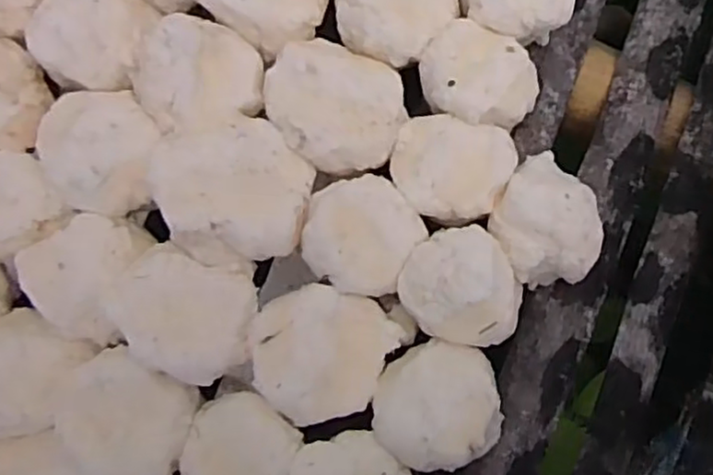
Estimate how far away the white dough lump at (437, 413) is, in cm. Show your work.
Edge pixels: (433, 338), (433, 472)
Physical span: about 8.0 cm
Apparent span = 472 - 338 = 134 px
Focal length: about 700 px
Depth = focal length * physical span / apparent span = 700 * 8.0 / 134 = 41.8 cm
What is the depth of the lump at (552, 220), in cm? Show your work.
Edge pixels: (505, 187), (591, 268)
Physical span: about 7.4 cm
Apparent span = sqrt((591 - 505)^2 + (268 - 187)^2) = 118 px
Depth = focal length * physical span / apparent span = 700 * 7.4 / 118 = 43.9 cm
